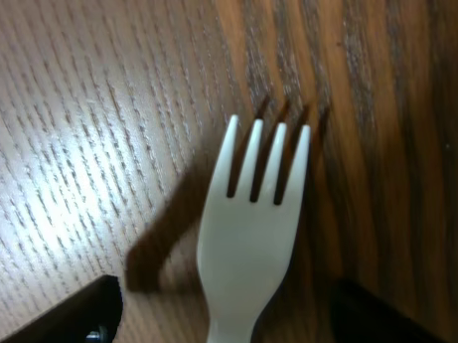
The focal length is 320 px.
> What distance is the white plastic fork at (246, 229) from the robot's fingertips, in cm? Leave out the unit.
2.2
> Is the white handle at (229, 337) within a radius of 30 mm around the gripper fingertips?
yes
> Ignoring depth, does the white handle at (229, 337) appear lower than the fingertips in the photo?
yes
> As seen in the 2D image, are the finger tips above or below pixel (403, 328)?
above
